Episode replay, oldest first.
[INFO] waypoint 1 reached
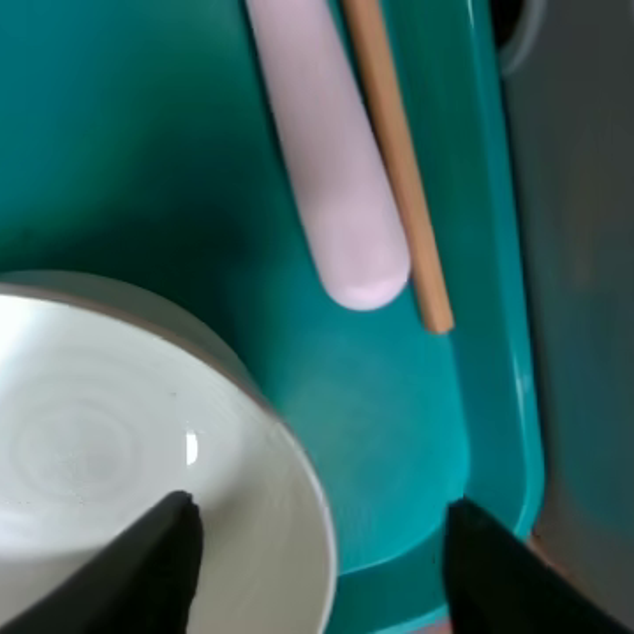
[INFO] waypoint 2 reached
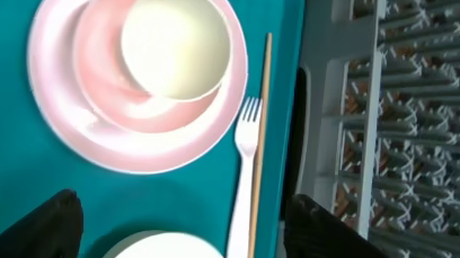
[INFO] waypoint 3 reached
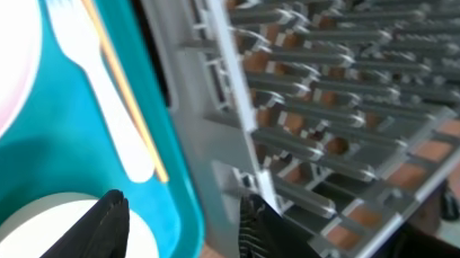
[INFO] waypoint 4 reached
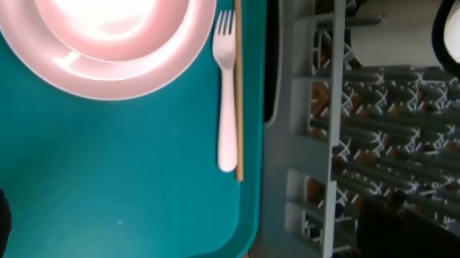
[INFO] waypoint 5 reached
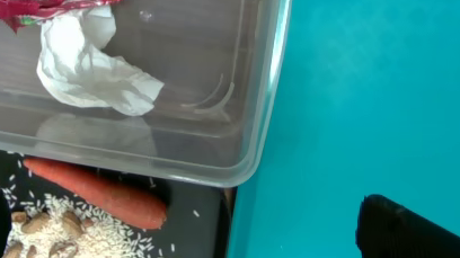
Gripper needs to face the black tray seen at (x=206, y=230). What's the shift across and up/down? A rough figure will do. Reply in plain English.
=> 2 cm right and 18 cm down to line up with the black tray seen at (x=206, y=230).
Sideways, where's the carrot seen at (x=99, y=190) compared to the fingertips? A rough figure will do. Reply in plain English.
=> It comes to 7 cm left.
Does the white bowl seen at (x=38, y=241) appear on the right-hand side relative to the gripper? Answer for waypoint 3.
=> No
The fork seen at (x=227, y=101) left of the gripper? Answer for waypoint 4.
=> No
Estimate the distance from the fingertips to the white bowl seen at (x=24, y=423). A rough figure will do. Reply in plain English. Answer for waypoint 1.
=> It's 8 cm.
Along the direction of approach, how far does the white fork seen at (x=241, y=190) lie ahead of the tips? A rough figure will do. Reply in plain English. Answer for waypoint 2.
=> 19 cm.
